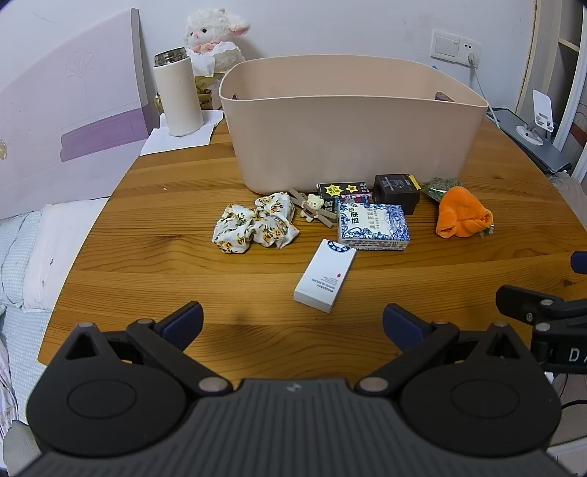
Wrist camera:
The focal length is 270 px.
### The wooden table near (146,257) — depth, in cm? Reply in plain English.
The z-distance from the camera to the wooden table near (146,257) is 25.5 cm.

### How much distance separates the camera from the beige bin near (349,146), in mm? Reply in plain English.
The beige bin near (349,146) appears at a camera distance of 248 mm.

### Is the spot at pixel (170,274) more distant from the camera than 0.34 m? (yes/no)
No.

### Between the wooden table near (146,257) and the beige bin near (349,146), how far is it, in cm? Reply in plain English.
The distance separating the beige bin near (349,146) and the wooden table near (146,257) is roughly 23.2 cm.

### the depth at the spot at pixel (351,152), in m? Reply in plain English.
The spot at pixel (351,152) has a depth from the camera of 0.253 m.

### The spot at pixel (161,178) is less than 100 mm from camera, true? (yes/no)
No.

